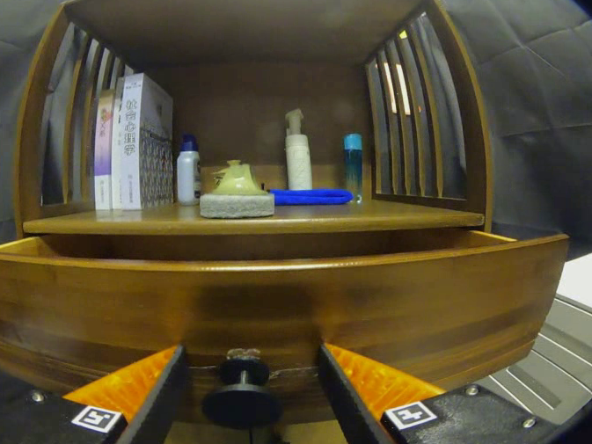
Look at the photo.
Assess if the pump bottle seen at [297, 151] is at a larger distance from the camera than the countertop stand books seen at [132, 145]. Reply YES or NO.
YES
Checking: how far is the blue cloth seen at [310, 197] from my camera right now, in m? Round it.
0.46 m
Say the depth of the wooden drawer seen at [251, 308]. Answer in m. Round it.
0.14 m
what's the real distance the pump bottle seen at [297, 151] to the grey block seen at [237, 203]
Answer in m. Round it.
0.30 m
Does the grey block seen at [237, 203] fall at a range of less than 0.2 m from the camera? Reply YES or NO.
NO
